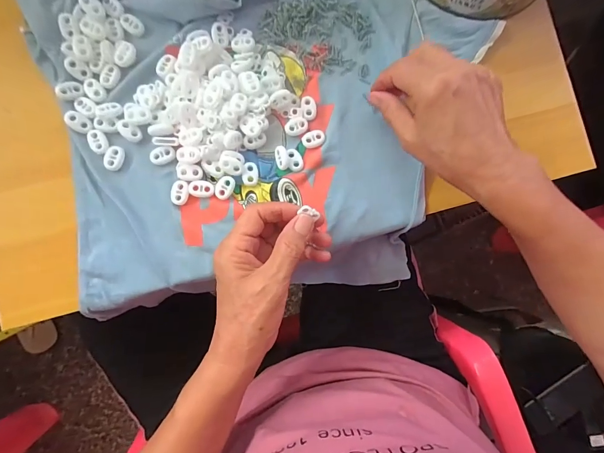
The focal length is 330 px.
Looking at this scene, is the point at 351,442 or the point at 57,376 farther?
the point at 57,376

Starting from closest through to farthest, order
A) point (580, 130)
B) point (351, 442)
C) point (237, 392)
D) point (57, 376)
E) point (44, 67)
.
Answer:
point (351, 442), point (237, 392), point (44, 67), point (580, 130), point (57, 376)

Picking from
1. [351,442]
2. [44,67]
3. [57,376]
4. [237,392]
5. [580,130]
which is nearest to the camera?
[351,442]

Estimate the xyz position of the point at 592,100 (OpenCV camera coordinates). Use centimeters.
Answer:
(59.5, -25.8, 68.3)

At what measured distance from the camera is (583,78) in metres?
0.691

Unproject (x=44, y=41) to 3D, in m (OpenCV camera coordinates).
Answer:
(-0.224, -0.161, 0.290)

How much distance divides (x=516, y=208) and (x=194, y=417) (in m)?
0.288

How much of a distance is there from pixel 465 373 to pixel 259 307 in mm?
313

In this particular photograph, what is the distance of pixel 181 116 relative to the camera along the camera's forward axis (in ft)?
0.972

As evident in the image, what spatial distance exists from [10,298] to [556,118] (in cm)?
58.6

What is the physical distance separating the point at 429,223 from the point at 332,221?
0.964ft

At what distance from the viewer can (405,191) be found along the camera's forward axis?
12.88 inches

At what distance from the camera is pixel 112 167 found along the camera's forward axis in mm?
300

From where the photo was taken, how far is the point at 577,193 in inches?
30.50

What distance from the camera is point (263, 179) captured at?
1.043 ft

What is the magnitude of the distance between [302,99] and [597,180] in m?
0.746

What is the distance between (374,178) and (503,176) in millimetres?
113

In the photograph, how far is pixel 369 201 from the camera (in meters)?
0.328

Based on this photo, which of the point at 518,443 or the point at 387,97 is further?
the point at 518,443

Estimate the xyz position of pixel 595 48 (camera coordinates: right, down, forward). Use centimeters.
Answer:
(57.6, -34.9, 65.4)

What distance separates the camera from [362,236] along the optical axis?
32.5 centimetres

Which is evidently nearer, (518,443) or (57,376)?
(518,443)

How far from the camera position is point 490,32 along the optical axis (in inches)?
13.43
